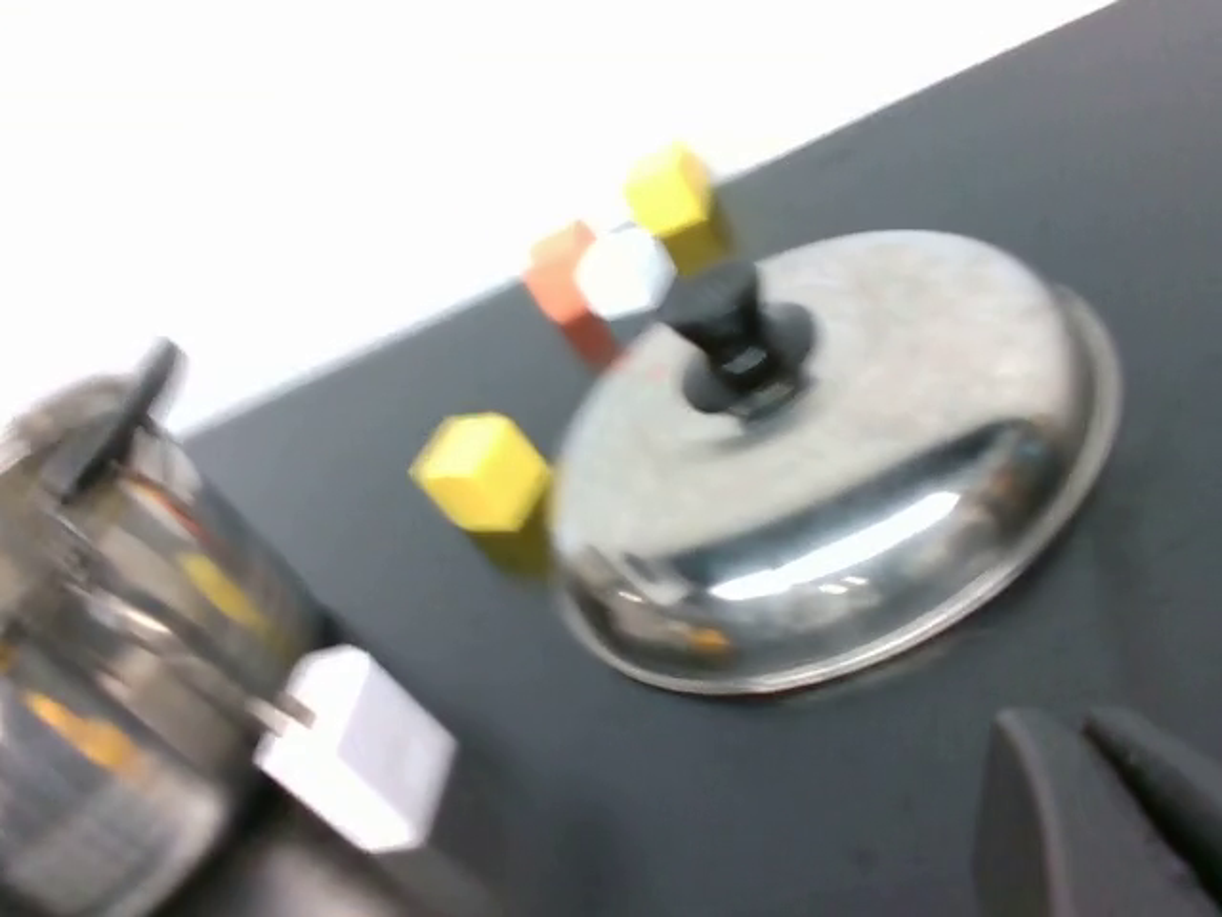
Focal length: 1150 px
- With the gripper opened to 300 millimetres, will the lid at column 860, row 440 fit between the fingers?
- Yep
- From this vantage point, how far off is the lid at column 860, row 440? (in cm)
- 37.0 centimetres
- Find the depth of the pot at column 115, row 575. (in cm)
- 41.4 centimetres
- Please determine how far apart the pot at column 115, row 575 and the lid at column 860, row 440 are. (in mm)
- 263 millimetres
